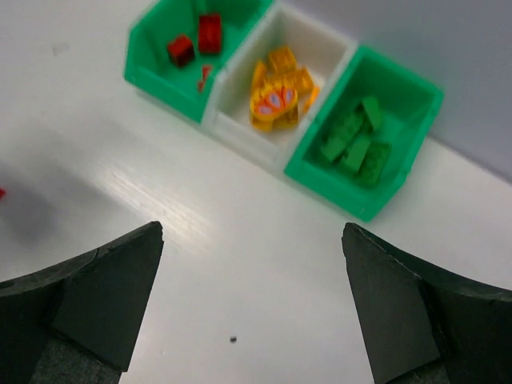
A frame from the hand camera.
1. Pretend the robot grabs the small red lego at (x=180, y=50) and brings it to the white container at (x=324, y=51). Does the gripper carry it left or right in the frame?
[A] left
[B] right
[B]
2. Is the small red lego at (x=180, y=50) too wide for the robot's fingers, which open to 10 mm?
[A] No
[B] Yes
[B]
